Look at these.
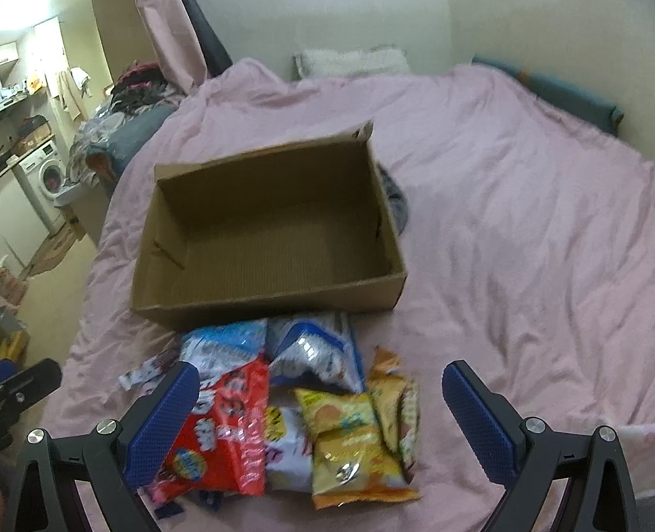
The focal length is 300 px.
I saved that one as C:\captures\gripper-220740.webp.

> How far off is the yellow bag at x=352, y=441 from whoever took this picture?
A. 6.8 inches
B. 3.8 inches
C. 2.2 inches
A.
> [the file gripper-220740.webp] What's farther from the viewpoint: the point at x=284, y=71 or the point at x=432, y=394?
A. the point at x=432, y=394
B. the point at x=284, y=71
B.
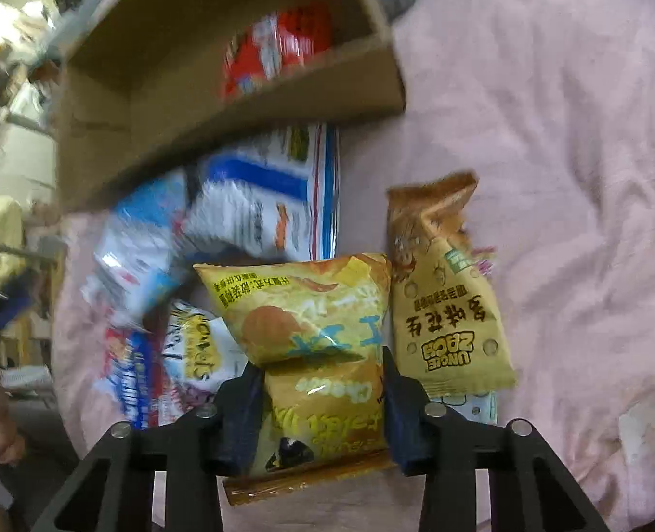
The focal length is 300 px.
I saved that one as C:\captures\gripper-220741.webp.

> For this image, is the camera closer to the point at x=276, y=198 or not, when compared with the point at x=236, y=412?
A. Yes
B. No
B.
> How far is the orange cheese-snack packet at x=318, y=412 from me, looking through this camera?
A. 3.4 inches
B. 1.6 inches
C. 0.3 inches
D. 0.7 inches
A.
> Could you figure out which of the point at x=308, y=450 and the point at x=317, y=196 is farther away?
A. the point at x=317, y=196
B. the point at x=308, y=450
A.
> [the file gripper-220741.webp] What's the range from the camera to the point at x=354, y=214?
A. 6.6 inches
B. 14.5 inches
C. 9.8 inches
A.
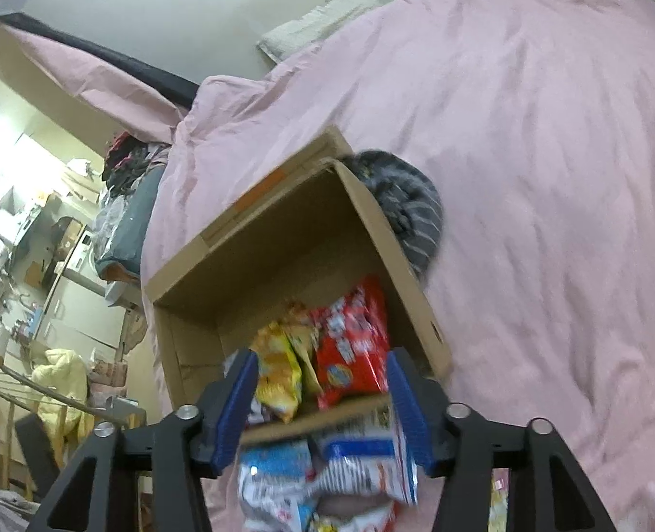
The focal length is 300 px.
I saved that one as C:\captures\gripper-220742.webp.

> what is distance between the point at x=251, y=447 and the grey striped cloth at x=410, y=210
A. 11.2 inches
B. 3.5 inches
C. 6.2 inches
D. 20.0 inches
A.
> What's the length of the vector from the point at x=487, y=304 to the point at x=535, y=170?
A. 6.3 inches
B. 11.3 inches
A.
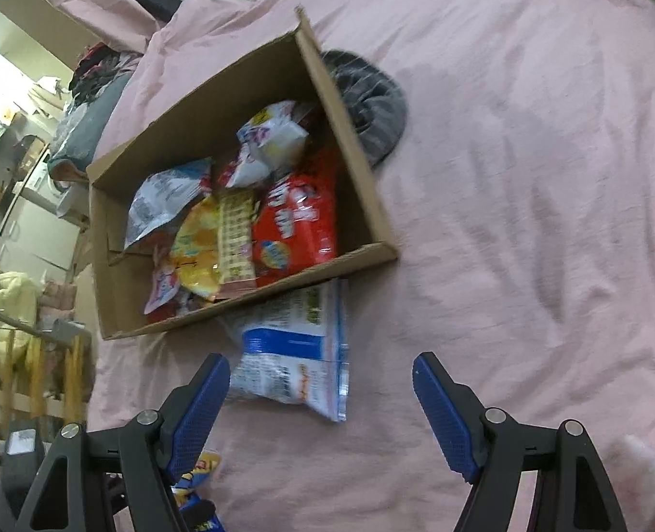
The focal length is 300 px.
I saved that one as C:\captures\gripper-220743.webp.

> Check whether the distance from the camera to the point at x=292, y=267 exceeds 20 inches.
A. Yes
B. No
B.
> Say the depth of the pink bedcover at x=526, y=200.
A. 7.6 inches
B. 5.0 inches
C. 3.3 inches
A.
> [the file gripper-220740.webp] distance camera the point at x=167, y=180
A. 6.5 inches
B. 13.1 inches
B.
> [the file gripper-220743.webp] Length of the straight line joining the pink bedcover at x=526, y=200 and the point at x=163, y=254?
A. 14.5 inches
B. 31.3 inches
A.
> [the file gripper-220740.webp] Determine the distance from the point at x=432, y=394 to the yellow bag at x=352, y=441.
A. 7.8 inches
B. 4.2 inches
B.
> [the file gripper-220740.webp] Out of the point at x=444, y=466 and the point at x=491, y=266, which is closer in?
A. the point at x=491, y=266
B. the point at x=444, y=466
B.
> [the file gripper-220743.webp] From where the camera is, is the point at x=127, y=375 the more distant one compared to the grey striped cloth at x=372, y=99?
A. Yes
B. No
A.
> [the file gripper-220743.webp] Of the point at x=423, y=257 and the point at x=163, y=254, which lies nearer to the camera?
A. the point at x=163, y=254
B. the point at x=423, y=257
B.
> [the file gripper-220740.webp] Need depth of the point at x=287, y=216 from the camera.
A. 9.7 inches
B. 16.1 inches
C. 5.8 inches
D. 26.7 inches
B.
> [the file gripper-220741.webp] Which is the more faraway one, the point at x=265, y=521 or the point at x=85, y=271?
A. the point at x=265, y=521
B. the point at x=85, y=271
B.
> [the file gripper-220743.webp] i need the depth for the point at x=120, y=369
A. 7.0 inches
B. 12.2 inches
B.
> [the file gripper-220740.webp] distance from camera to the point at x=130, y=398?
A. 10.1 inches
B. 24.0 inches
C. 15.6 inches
A.
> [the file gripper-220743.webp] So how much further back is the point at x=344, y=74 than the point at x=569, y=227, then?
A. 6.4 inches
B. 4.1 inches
B.
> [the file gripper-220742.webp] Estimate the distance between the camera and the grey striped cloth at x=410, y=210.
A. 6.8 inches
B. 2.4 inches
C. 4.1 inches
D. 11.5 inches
D.
